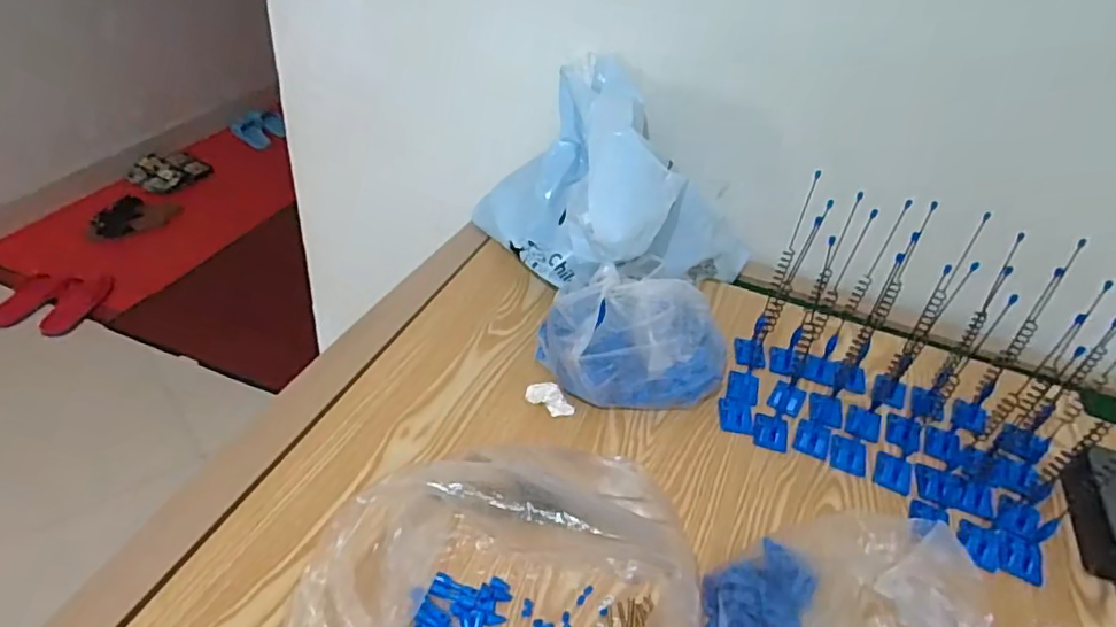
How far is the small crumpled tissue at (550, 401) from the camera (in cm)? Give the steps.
Endpoints: (528, 385), (574, 414)
True size ≈ 5.5 cm
Apparent size = √((574 - 528)² + (414 - 385)²) = 54 px
Focal length ≈ 650 px
Distance = focal length · true size / apparent size = 650 · 5.5 / 54 = 66.2 cm
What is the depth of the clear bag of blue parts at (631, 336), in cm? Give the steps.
Endpoints: (536, 340), (725, 340)
True size ≈ 19.9 cm
Apparent size = 725 - 536 = 189 px
Distance = focal length · true size / apparent size = 650 · 19.9 / 189 = 68.4 cm
